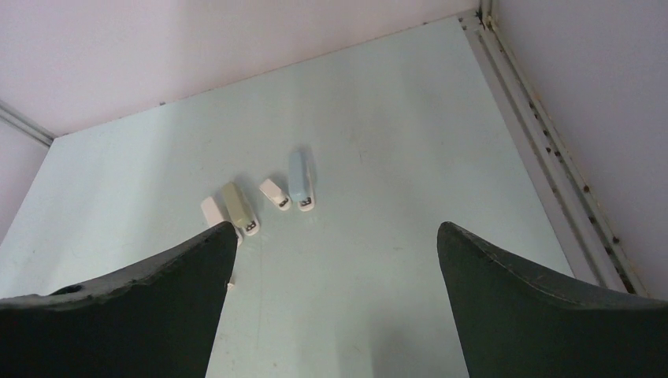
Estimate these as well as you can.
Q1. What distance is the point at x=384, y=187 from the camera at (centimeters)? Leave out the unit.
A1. 55.5

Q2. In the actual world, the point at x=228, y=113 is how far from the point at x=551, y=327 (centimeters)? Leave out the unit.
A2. 78.3

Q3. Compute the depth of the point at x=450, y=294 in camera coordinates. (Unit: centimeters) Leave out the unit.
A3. 13.2

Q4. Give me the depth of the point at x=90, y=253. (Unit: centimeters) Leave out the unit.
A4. 67.1

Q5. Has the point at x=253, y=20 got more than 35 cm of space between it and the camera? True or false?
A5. true

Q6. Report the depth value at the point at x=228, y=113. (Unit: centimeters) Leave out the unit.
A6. 76.9

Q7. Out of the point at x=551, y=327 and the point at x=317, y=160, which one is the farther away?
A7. point at x=317, y=160

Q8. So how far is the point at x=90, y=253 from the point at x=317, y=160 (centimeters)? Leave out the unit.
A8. 49.3

